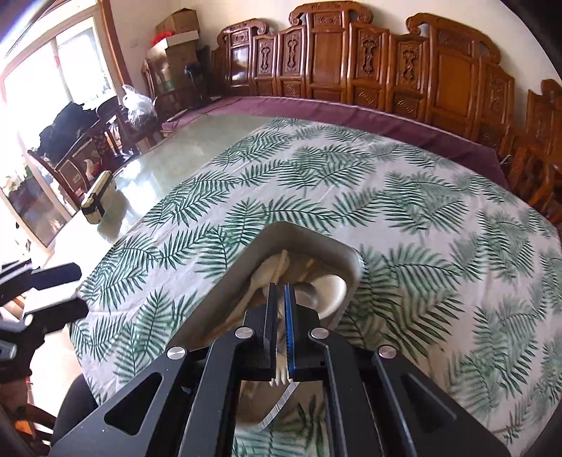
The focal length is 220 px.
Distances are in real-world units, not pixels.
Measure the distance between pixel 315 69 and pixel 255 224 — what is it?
1.179 meters

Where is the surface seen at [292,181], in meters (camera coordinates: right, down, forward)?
(0.022, -0.102, 0.389)

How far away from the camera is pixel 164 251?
0.324m

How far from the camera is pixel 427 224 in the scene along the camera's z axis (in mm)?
286

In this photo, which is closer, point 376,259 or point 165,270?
point 376,259

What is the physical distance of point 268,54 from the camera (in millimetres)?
1063

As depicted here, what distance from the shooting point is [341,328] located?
8.49 inches

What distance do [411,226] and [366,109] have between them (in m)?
0.916

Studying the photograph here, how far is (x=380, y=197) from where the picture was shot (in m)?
0.335

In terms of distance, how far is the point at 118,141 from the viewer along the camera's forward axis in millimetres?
1185

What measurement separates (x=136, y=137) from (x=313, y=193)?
1657mm

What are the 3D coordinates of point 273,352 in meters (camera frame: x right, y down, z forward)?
(-0.003, 0.044, 0.074)

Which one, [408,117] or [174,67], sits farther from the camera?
[174,67]

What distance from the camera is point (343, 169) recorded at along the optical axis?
0.395 metres

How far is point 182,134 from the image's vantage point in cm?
68.7

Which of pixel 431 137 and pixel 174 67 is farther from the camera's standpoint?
pixel 174 67

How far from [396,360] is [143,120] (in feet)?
6.286
